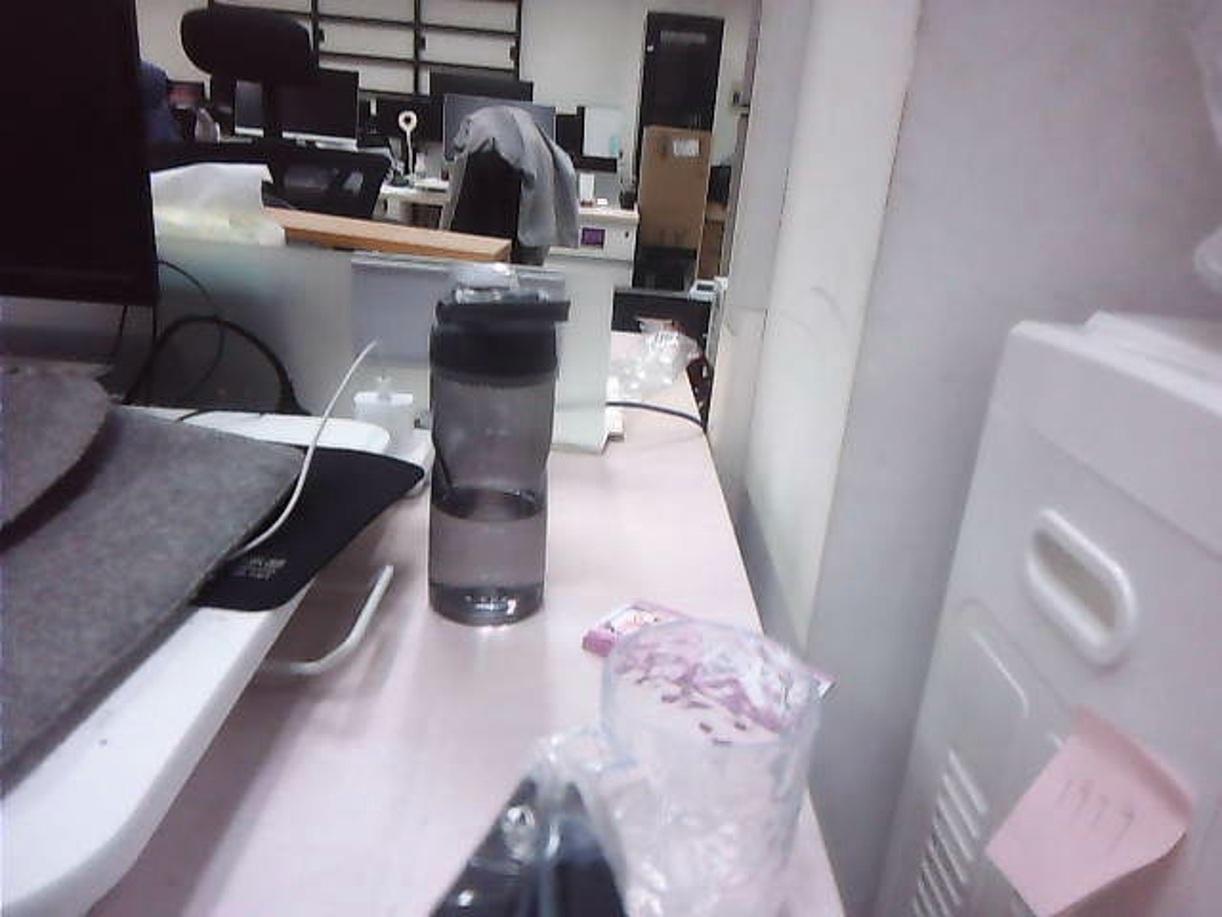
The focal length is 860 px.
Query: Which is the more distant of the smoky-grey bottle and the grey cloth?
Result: smoky-grey bottle
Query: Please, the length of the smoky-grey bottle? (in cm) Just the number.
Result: 21.0
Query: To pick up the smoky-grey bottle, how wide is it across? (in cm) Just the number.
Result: 6.6
